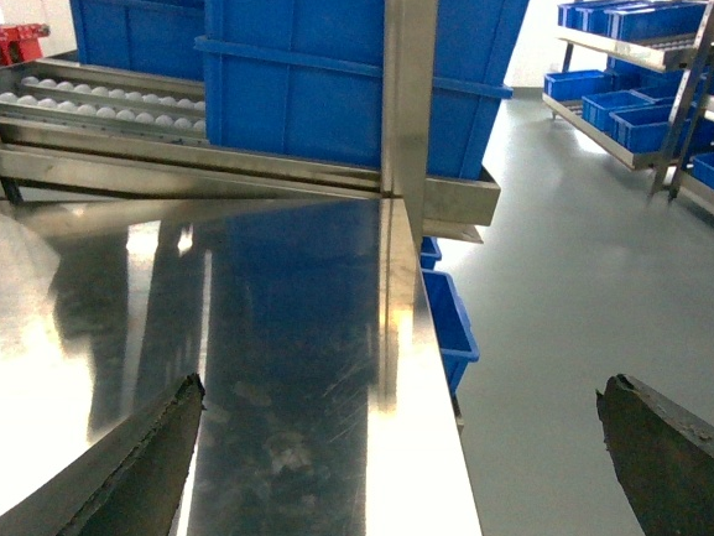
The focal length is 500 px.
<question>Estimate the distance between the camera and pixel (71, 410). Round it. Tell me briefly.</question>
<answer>37cm, roughly.</answer>
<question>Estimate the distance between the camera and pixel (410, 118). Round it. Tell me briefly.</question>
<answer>69cm, roughly.</answer>
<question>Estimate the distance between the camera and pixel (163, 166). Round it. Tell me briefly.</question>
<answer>75cm, roughly.</answer>
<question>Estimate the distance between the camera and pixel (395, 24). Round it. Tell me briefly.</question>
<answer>63cm, roughly.</answer>
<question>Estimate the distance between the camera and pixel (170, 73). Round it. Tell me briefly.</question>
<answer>119cm, roughly.</answer>
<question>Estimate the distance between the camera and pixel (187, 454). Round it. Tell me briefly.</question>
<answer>9cm, roughly.</answer>
